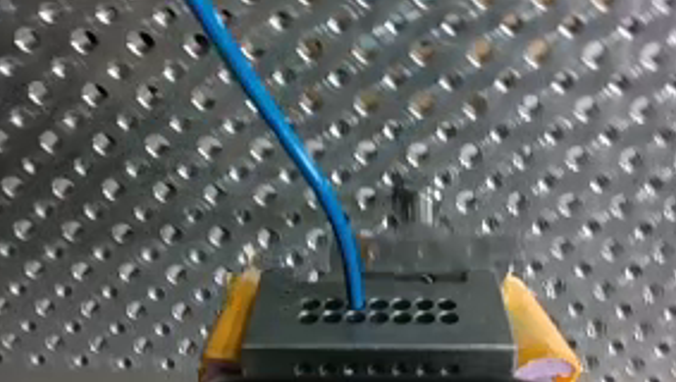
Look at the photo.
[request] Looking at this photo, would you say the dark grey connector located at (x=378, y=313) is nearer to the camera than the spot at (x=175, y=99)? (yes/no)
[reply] Yes
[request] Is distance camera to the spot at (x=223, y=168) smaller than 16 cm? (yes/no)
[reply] No
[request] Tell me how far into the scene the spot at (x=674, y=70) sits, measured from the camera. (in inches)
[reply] 9.8 in
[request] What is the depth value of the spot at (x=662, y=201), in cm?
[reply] 27.5 cm
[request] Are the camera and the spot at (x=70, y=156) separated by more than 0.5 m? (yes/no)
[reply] No
